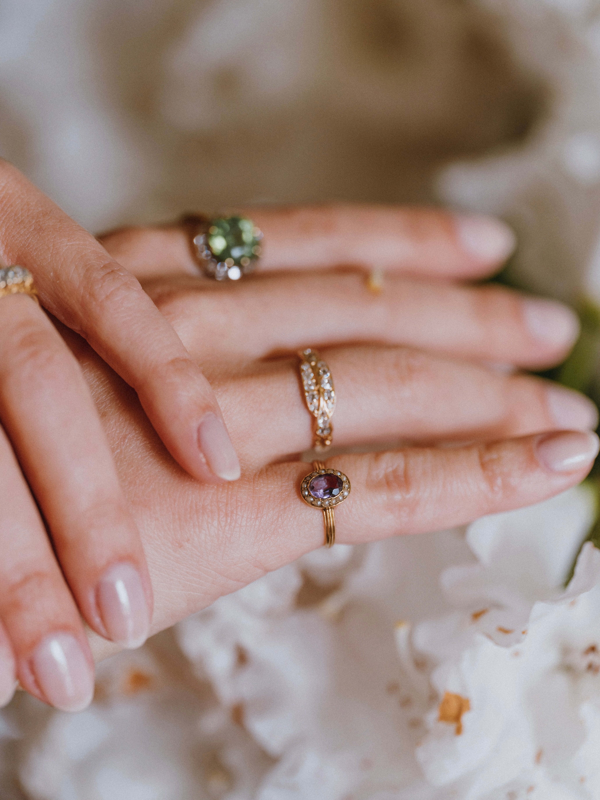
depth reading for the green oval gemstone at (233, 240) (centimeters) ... 22.8
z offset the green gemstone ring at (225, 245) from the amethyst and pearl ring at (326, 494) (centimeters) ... 4.7
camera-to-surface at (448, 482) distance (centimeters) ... 19.1
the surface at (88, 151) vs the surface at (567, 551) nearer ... surface at (567, 551)
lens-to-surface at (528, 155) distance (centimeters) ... 23.5
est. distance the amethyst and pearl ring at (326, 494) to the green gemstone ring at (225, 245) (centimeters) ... 7.1
